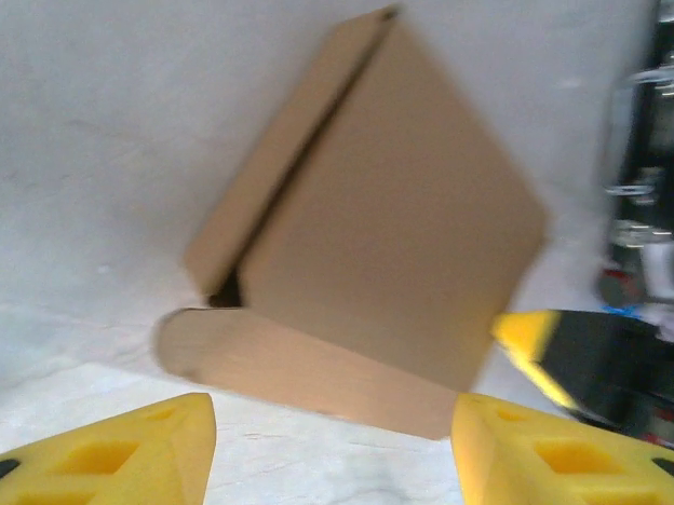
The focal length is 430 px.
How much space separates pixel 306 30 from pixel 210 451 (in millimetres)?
187

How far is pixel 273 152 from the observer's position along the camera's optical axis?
191mm

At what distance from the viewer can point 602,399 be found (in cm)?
22.8

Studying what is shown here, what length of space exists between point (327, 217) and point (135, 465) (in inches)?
5.23

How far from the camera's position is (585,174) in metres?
0.374

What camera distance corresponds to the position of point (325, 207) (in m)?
0.182

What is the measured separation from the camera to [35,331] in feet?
0.614

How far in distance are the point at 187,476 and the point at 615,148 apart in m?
0.422

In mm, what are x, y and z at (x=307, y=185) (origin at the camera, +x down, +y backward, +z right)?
(-28, -177, -12)

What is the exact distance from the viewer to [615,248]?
431 mm

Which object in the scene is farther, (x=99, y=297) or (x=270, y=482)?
(x=270, y=482)

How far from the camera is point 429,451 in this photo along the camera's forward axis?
413 millimetres

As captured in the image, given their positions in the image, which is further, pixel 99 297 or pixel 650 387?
pixel 650 387

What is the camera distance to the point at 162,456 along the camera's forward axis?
66mm

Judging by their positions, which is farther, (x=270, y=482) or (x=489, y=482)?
(x=270, y=482)

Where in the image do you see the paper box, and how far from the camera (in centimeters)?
[391, 212], 20.3 centimeters

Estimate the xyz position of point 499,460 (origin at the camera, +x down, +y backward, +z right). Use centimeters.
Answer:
(3.4, -6.9, 2.7)

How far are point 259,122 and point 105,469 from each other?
6.64 inches
